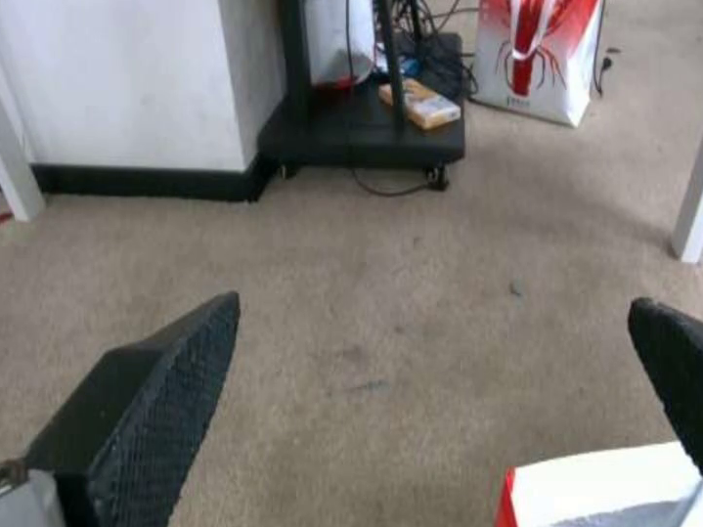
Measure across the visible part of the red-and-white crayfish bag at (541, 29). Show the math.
Physical span ≈ 29.0 cm
Opposite edges: (477, 24), (600, 34)
Apparent span = √((600 − 477)² + (34 − 24)²) = 123 px
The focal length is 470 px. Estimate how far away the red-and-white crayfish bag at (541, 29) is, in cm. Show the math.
Depth = focal length × physical span ÷ apparent span = 470 × 29.0 ÷ 123 = 110.8 cm
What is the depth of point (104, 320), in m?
0.710
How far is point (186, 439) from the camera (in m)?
0.090
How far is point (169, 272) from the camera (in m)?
0.785
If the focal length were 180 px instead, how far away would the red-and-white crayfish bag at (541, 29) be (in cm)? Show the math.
Depth = focal length × physical span ÷ apparent span = 180 × 29.0 ÷ 123 = 42.4 cm
